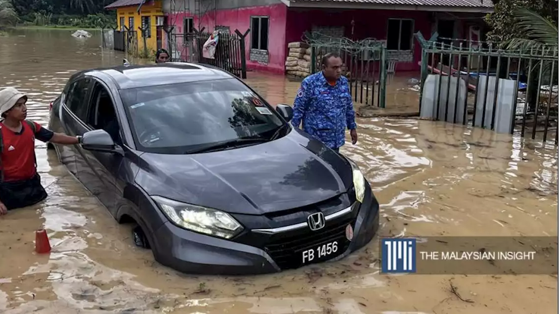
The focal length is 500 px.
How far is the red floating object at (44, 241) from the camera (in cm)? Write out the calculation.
Opposite edges: (42, 229), (43, 253)
True size ≈ 19.5 cm
Apparent size = sqrt((43 - 42)^2 + (253 - 229)^2) = 24 px
Distance from the camera = focal length * true size / apparent size = 500 * 19.5 / 24 = 406.2 cm
